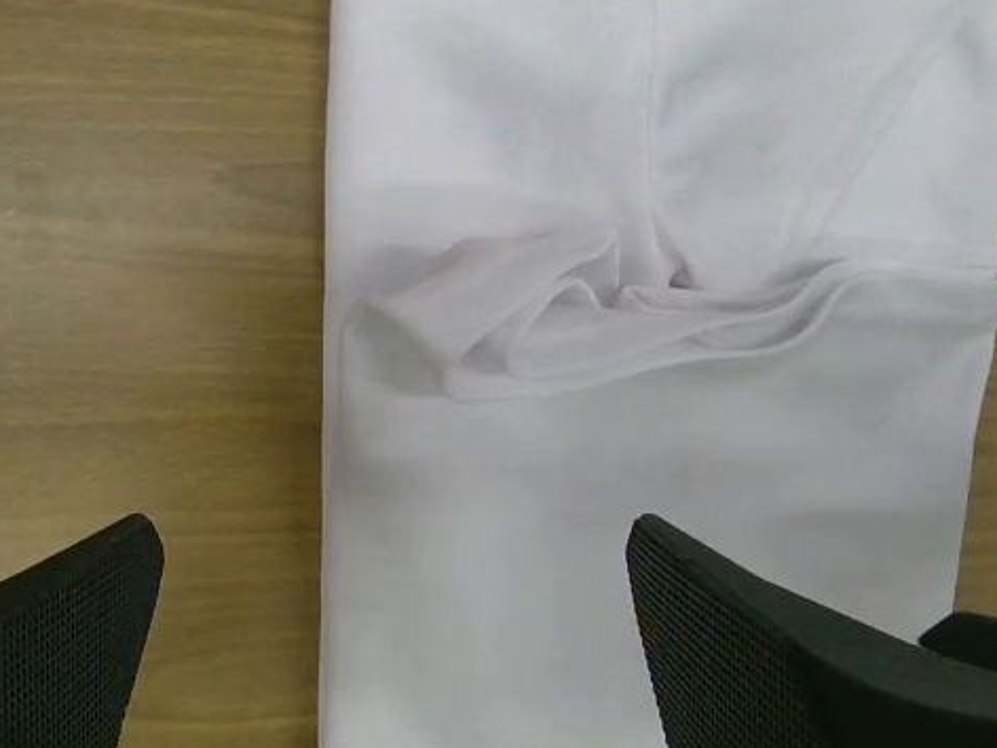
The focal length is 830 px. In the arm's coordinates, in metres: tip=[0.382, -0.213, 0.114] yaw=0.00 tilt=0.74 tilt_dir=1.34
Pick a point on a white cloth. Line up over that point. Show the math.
White cloth: pixel (668, 178)
Going straight down, the gripper lands at: (336, 448)
Error right in the image ≈ 0.096 m
Error up in the image ≈ 0.076 m
Image right, in the arm's axes = (cos(yaw), sin(yaw)) = (cos(0.00), sin(0.00)) = (1.000, 0.000)
Image up, in the arm's axes = (-sin(yaw), cos(yaw)) = (0.000, 1.000)
Move = error right × image right + error up × image up = 0.096 × (1.000, 0.000) + 0.076 × (0.000, 1.000) = (0.096, 0.076) m
Target = tip + move = (0.382, -0.213) + (0.096, 0.076) = (0.478, -0.137) m
Length of the move = √(0.096² + 0.076²) = 0.122 m
Lined up to begin with (within 0.02 m)? 0.122 ≥ 0.02, so no
